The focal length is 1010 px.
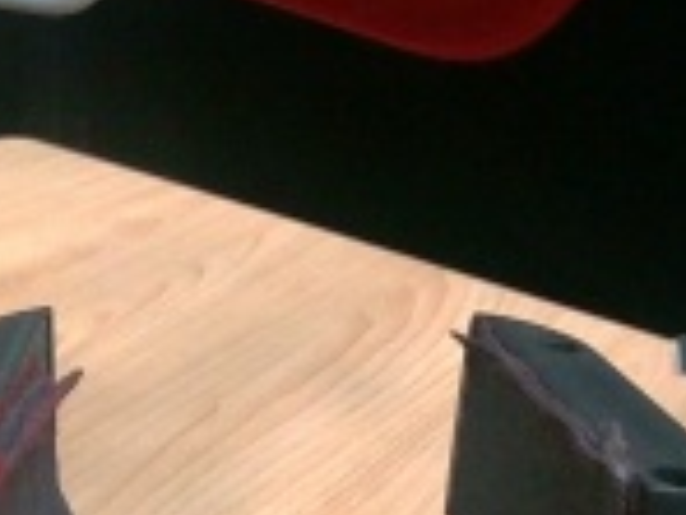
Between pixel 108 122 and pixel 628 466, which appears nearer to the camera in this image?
pixel 628 466

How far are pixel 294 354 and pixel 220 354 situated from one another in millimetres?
37

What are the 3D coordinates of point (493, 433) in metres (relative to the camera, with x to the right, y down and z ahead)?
(0.014, 0.017, 0.102)

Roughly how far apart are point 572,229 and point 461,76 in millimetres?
255

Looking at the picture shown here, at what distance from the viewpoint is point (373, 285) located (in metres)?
0.588

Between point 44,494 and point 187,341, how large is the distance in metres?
0.407

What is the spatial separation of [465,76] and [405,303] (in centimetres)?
92.6

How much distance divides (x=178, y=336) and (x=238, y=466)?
0.111 m

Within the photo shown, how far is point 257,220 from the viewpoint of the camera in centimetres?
65.8

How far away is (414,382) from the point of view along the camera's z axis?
48.5cm

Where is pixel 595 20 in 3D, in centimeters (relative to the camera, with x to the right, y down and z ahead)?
(29.8, -28.4, 133.7)

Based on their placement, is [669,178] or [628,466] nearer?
[628,466]

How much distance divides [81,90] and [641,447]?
1.638 metres

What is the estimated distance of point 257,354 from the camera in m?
0.487

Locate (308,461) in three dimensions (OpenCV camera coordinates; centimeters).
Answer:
(-1.5, 8.3, 40.9)

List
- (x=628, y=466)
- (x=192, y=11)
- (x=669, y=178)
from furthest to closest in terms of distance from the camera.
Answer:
(x=192, y=11) → (x=669, y=178) → (x=628, y=466)

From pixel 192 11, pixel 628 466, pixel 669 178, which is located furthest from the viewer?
pixel 192 11

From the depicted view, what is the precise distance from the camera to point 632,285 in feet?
4.580

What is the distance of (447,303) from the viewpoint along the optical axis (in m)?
0.575

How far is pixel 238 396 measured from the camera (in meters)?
0.447

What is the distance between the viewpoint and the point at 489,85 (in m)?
1.428

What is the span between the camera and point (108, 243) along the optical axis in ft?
1.926

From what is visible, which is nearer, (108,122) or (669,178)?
(669,178)
